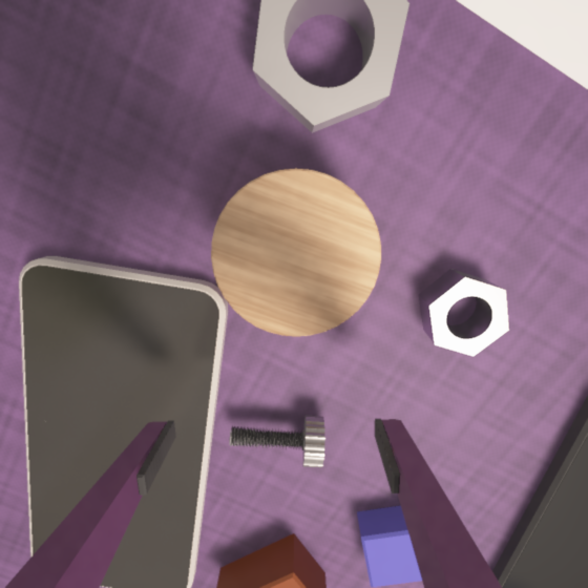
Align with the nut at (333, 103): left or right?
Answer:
right
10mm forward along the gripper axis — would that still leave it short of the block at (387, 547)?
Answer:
Yes
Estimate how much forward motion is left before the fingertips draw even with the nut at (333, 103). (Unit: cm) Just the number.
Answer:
1.1
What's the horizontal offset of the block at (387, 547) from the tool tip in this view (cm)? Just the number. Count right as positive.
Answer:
+4.6
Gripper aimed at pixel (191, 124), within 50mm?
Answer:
No
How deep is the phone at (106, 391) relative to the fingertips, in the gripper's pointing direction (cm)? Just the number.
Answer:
2.7
